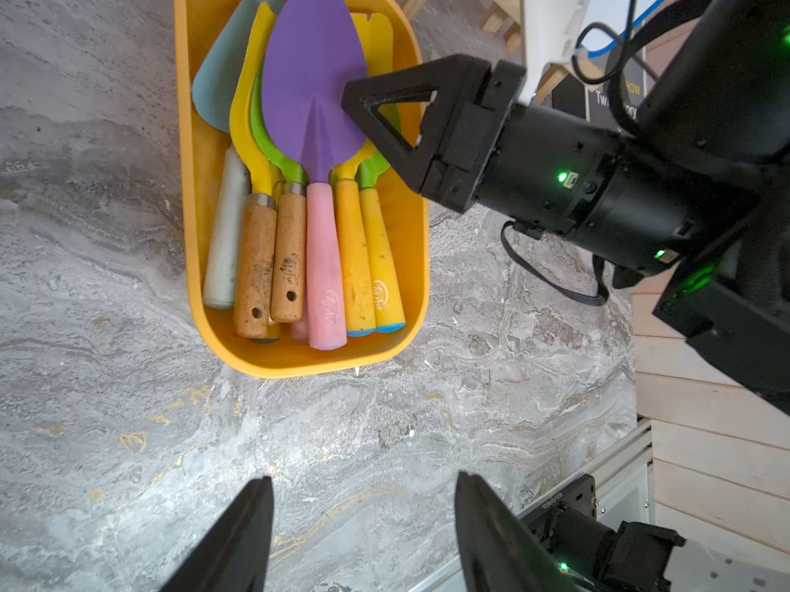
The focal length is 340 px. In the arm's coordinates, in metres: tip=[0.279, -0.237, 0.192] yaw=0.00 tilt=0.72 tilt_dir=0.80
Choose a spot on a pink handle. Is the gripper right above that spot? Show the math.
Pink handle: pixel (324, 271)
Spot straight below the gripper: (237, 377)
Gap right in the picture: about 0.041 m
Gap up in the picture: about 0.069 m
Picture right, in the arm's axes = (cos(yaw), sin(yaw)) = (cos(0.00), sin(0.00)) = (1.000, 0.000)
Picture up, in the arm's axes = (-sin(yaw), cos(yaw)) = (0.000, 1.000)
Move = gap right * picture right + gap up * picture up = 0.041 * (1.000, 0.000) + 0.069 * (0.000, 1.000) = (0.041, 0.069) m
Goal = tip + move = (0.279, -0.237) + (0.041, 0.069) = (0.320, -0.168) m
Length of the move = sqrt(0.041^2 + 0.069^2) = 0.080 m
Lined up (within 0.02 m)? 0.080 >= 0.02, so no
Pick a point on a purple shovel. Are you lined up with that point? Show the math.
Purple shovel: pixel (314, 53)
Spot straight below the gripper: (237, 377)
Gap right in the picture: about 0.029 m
Gap up in the picture: about 0.191 m
Picture right, in the arm's axes = (cos(yaw), sin(yaw)) = (cos(0.00), sin(0.00)) = (1.000, 0.000)
Picture up, in the arm's axes = (-sin(yaw), cos(yaw)) = (0.000, 1.000)
Move = gap right * picture right + gap up * picture up = 0.029 * (1.000, 0.000) + 0.191 * (0.000, 1.000) = (0.029, 0.191) m
Goal = tip + move = (0.279, -0.237) + (0.029, 0.191) = (0.308, -0.046) m
Length of the move = sqrt(0.029^2 + 0.191^2) = 0.193 m
Lined up (within 0.02 m)? 0.193 >= 0.02, so no
